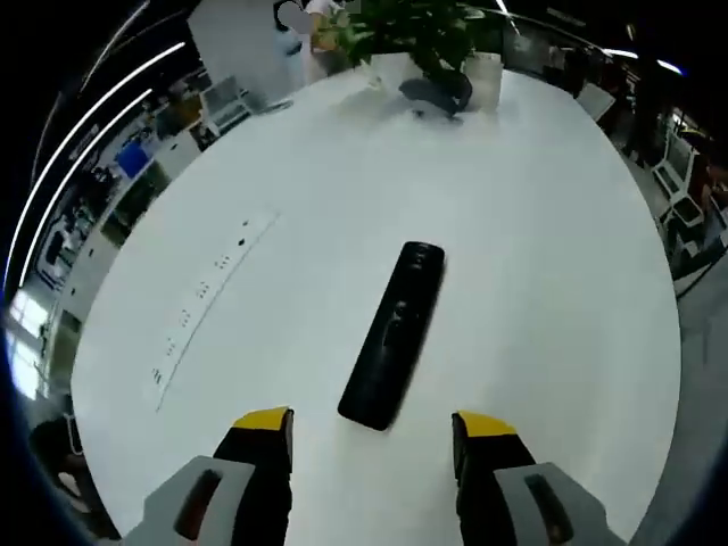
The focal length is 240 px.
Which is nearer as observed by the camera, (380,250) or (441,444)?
(441,444)

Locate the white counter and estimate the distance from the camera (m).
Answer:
(546, 250), 0.197 m

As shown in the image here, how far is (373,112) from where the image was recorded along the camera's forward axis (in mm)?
394

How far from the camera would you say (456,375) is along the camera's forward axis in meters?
0.163

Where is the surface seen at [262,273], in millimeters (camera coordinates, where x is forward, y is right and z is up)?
(233, -119, 17)

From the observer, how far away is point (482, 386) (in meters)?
0.155

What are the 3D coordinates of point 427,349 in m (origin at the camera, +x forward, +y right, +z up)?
(0.175, 0.039, -0.045)

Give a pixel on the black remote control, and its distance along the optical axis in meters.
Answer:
(394, 336), 0.172 meters

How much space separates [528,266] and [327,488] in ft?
0.837

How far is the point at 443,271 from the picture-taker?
20.3 cm

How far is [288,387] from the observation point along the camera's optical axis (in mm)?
175

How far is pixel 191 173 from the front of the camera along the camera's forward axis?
0.443 meters

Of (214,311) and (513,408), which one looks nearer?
(513,408)

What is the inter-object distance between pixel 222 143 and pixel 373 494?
2.657 feet

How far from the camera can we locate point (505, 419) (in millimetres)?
140

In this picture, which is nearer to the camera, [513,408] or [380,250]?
[513,408]

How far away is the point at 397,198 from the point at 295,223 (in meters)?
0.119

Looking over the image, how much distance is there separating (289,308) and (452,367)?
147 millimetres

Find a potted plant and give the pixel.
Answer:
[415, 34]

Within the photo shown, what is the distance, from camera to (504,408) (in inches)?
5.67
